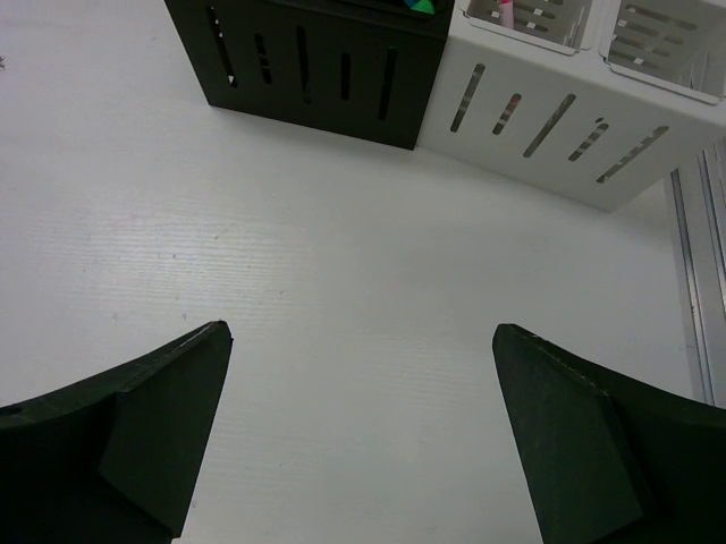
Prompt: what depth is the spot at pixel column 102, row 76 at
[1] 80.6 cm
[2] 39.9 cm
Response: 2

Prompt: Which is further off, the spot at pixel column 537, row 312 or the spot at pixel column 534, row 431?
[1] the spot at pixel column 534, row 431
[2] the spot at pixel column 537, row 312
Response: 2

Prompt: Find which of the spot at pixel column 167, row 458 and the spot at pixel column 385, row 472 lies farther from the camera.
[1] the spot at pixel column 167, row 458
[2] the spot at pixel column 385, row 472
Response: 2

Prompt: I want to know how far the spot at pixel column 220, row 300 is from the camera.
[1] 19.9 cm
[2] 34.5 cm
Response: 2

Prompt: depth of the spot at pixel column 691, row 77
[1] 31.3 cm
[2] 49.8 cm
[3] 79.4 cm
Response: 1

